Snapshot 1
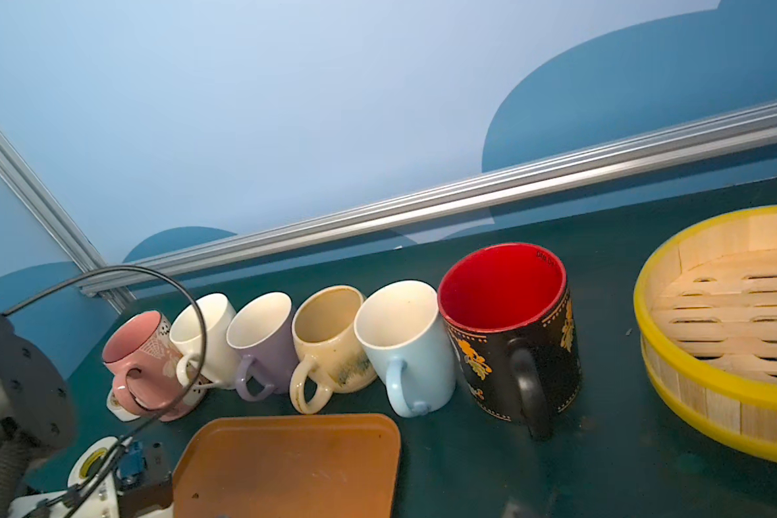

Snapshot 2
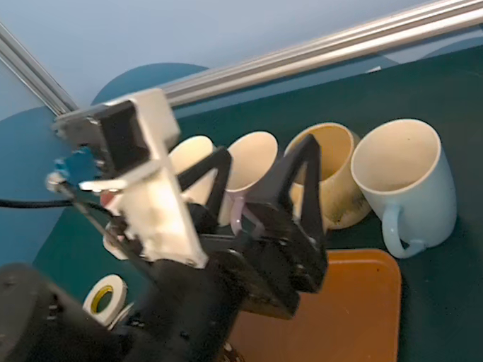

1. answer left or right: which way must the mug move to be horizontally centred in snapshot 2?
left
